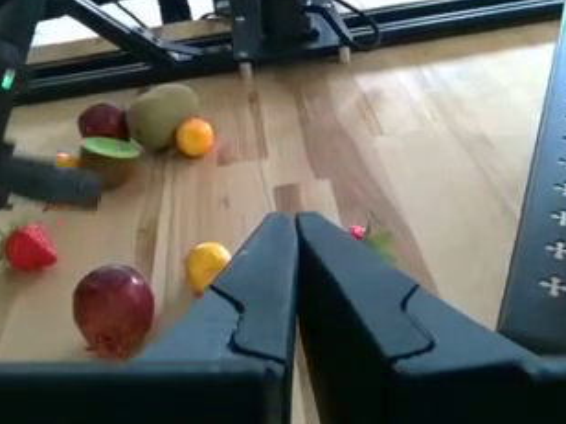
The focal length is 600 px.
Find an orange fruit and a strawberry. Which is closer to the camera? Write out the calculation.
Orange fruit: pixel (193, 131), depth: about 51.0 cm
Strawberry: pixel (26, 248), depth: about 41.3 cm
Compare the depths: 41.3 < 51.0
Answer: strawberry
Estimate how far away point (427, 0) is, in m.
0.707
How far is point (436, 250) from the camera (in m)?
0.378
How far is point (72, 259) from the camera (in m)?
0.425
